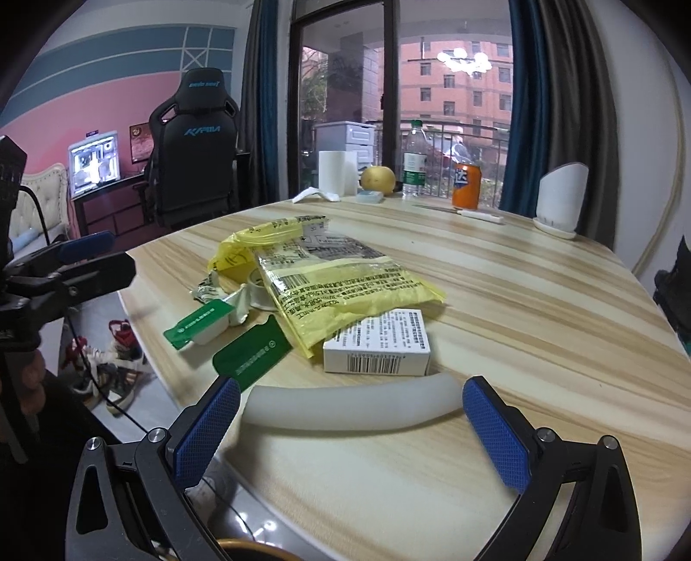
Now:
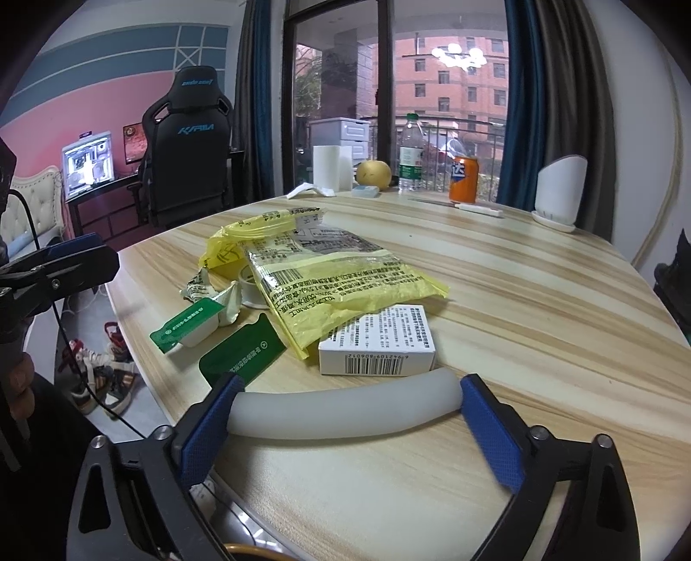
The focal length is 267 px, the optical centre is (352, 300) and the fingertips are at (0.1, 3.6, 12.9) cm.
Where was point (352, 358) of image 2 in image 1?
[354, 357]
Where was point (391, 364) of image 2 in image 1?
[389, 364]
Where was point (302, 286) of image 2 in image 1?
[309, 290]
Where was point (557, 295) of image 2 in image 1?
[554, 302]
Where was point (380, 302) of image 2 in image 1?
[381, 306]
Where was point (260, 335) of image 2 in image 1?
[268, 335]
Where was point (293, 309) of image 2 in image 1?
[300, 312]
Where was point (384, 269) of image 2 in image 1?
[385, 275]
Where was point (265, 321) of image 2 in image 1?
[274, 322]
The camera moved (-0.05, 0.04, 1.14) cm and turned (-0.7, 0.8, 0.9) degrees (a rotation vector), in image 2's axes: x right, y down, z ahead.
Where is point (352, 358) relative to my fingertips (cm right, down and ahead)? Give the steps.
In image 1: (354, 357)
Lens distortion: small
Without the rotation = (354, 357) rotated by (0.7, -0.8, -0.9) degrees = (351, 354)
Parallax in y = 354 − 358 = -4 px, too small to triangulate
Estimated depth ≈ 12.0 cm
Right of the camera = (x − centre x) × depth ÷ focal length = (352 − 352) × 12.0 ÷ 267 = 0.0 cm
Down from the camera = (y − centre y) × depth ÷ focal length = (358 − 300) × 12.0 ÷ 267 = 2.6 cm
Offset = (right, down, depth) − fingertips = (0.0, 2.6, 12.0) − (0.1, 3.6, 12.9) = (-0.1, -1.0, -0.9) cm
Between the fingers? maybe
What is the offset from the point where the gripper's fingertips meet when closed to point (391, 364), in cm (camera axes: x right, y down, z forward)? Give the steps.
In image 1: (389, 364)
Lens distortion: small
Without the rotation = (389, 364) rotated by (0.7, -0.8, -0.9) degrees = (386, 360)
Parallax in x = 386 − 391 = -5 px, too small to triangulate
Estimated depth ≈ 12.1 cm
Right of the camera = (x − centre x) × depth ÷ focal length = (391 − 352) × 12.1 ÷ 267 = 1.8 cm
Down from the camera = (y − centre y) × depth ÷ focal length = (364 − 300) × 12.1 ÷ 267 = 2.9 cm
Offset = (right, down, depth) − fingertips = (1.8, 2.9, 12.1) − (0.1, 3.6, 12.9) = (1.7, -0.7, -0.8) cm
Between the fingers? yes
